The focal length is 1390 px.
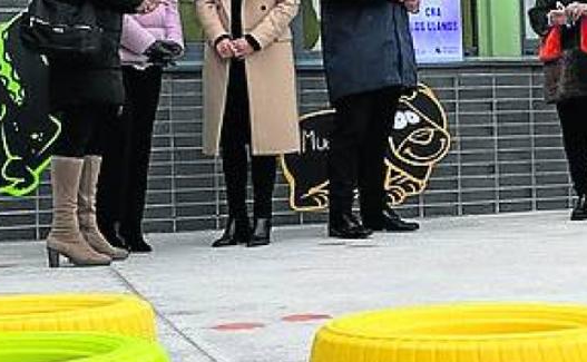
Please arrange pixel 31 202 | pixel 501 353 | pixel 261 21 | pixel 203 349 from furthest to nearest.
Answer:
pixel 31 202 → pixel 261 21 → pixel 203 349 → pixel 501 353

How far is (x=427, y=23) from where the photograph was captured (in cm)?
887

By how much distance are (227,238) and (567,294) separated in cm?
278

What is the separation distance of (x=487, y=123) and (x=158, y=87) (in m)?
2.68

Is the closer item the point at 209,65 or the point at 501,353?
the point at 501,353

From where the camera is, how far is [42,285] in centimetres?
522

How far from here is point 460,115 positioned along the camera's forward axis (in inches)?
343

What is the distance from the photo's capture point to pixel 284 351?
11.6ft

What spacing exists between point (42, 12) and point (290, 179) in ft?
9.81

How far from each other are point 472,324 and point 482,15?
21.0 feet

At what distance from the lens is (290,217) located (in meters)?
8.42

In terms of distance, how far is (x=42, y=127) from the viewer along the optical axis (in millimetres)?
8082

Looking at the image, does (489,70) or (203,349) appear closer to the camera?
(203,349)

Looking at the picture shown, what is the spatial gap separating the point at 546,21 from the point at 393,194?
5.35 feet

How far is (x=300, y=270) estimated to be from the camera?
18.2 feet

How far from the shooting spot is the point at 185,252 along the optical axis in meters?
6.64

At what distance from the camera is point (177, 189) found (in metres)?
8.20

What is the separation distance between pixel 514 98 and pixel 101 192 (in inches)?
126

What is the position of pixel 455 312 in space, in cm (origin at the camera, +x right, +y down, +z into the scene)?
(33, 27, 284)

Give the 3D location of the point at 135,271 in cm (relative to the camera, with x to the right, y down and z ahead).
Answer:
(-65, 37, 573)

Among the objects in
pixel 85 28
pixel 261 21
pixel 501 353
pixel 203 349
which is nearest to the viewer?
pixel 501 353

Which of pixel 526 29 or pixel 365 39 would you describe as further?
pixel 526 29

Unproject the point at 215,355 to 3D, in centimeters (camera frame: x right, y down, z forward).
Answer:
(-20, 45, 353)
